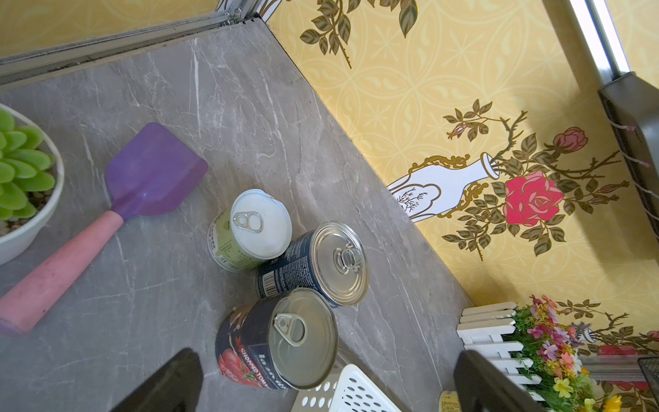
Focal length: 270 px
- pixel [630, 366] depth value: 709 millimetres
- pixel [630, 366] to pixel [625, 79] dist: 743 millimetres
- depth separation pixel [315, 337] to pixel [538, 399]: 327 millimetres
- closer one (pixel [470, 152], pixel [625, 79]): pixel [625, 79]
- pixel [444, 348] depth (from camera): 568 millimetres
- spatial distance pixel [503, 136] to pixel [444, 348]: 419 millimetres
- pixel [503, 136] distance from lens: 528 millimetres
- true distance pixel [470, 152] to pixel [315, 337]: 500 millimetres
